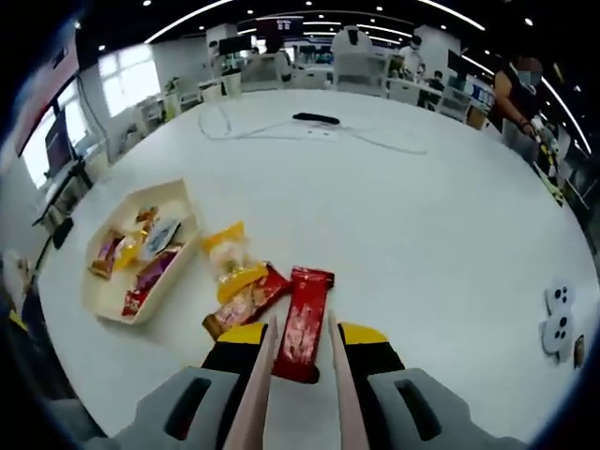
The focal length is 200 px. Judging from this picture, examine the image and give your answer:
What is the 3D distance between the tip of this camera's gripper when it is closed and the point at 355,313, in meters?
0.042

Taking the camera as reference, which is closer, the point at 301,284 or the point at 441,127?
the point at 301,284

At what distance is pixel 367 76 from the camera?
1.190 metres

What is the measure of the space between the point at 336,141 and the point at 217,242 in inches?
11.39

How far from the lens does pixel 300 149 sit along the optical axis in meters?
0.327

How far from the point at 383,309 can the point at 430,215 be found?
0.491 feet

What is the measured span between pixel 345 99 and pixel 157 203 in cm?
69.3

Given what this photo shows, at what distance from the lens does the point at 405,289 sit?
0.162 metres

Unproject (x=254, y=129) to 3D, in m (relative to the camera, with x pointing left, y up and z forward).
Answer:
(0.111, 0.238, 0.405)

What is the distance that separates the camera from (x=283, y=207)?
0.233m

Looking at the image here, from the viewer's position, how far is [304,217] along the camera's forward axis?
222 millimetres

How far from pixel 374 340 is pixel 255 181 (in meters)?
0.247

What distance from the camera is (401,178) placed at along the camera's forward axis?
27.0 cm

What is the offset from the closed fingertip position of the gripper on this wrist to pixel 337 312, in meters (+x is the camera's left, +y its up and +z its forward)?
(-0.017, -0.010, 0.025)

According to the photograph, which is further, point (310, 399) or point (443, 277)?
point (443, 277)

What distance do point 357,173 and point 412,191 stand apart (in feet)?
0.278

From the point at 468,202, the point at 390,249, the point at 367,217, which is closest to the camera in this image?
the point at 390,249

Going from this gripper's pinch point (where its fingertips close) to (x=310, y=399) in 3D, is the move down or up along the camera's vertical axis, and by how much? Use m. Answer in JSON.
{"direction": "down", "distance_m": 0.067}

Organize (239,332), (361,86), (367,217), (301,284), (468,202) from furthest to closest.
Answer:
(361,86) → (468,202) → (367,217) → (301,284) → (239,332)

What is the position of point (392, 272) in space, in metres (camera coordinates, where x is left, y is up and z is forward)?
(-0.085, -0.037, 0.174)

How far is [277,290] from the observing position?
153 millimetres

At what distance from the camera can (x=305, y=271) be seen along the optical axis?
0.166 m

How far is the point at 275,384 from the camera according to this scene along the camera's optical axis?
0.116 m

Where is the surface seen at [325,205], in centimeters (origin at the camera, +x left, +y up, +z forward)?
(-2.7, 3.2, 23.3)

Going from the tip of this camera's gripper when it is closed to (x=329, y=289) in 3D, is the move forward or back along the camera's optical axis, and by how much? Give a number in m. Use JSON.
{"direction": "forward", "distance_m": 0.038}

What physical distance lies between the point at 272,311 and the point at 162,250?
125 mm

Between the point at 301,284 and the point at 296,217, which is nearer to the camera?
the point at 301,284
